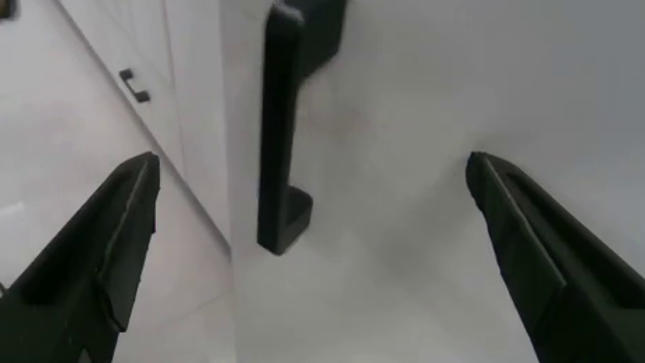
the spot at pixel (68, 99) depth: 1.058 m.
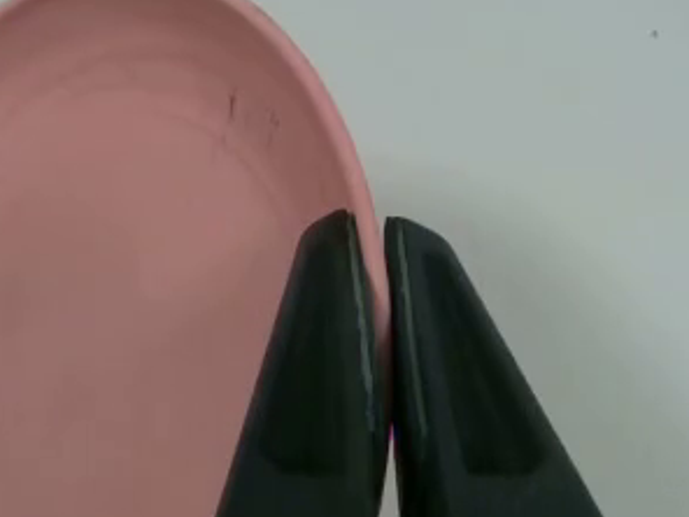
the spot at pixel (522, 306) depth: 0.277 m.
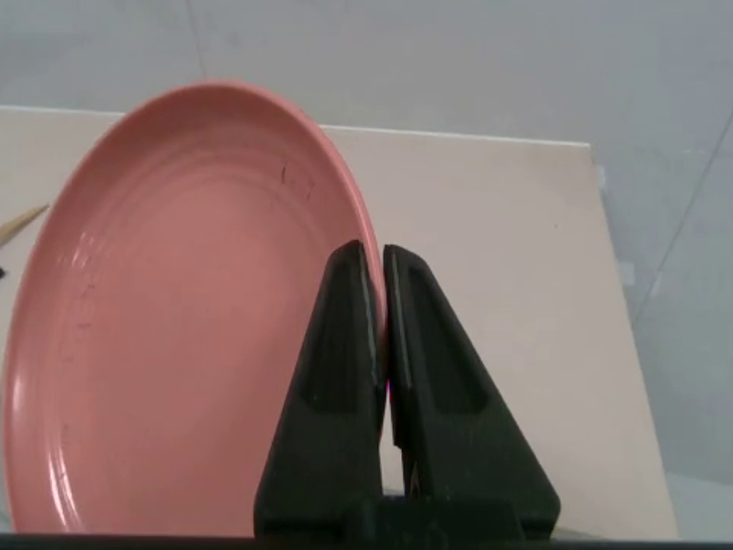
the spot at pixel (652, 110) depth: 0.688 m.
